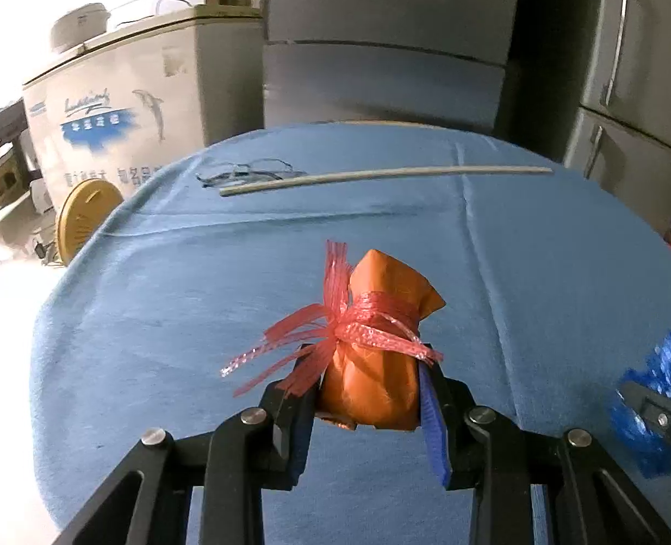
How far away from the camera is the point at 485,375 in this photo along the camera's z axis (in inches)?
8.33

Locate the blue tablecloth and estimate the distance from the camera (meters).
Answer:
(554, 275), 0.290 meters

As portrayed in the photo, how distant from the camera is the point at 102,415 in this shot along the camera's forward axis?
17.8 cm

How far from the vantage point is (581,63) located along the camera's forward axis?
562 mm

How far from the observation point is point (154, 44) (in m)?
0.71

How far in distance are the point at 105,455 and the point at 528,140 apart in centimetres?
135.4

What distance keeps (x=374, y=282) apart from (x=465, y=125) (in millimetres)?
722

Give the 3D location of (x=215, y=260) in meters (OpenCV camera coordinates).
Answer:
(-0.114, -0.011, 0.304)

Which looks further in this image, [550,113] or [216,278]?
[550,113]

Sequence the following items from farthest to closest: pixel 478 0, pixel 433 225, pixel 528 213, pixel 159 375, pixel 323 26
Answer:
pixel 323 26 > pixel 478 0 > pixel 528 213 > pixel 433 225 > pixel 159 375

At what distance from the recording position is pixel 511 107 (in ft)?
3.81

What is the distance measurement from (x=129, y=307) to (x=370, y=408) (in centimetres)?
25.1

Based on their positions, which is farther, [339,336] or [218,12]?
[218,12]

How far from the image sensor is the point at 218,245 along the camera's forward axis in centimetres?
31.9

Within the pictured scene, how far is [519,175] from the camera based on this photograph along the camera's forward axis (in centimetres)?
47.7

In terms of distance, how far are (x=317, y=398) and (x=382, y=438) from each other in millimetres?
105

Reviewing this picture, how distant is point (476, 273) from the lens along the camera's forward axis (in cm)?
29.2

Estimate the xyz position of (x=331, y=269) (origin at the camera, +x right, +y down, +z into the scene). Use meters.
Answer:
(-0.001, -0.001, 0.130)
